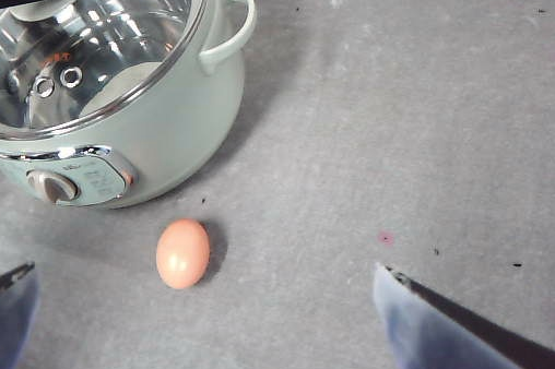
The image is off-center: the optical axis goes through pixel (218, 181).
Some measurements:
Operator: Can you work out the 3D position of the egg relative to the camera? Please use x right, y down, z forward and give the numbers in centimetres.
Robot: (-2.7, 4.8, 38.9)
Operator: Estimate the camera-relative 3D coordinates of the lid. Units: centimetres. Axes: x right, y down, z forward.
Robot: (-17.1, -10.7, 46.9)
